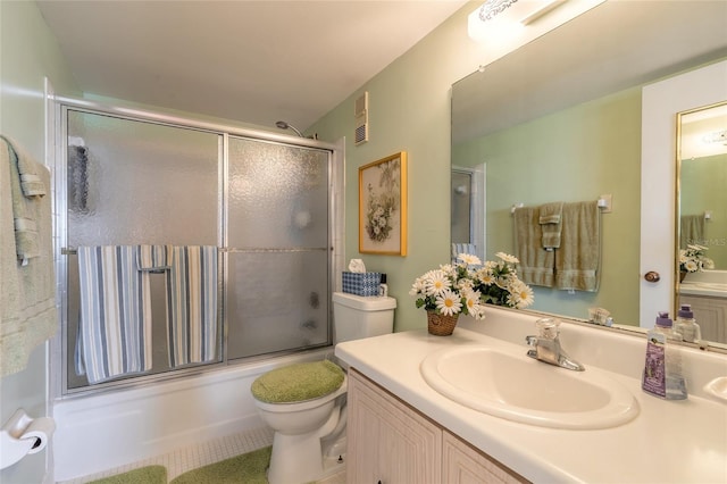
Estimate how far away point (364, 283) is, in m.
1.764
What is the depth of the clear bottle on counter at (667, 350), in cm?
75.0
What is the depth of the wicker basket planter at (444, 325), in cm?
123.4
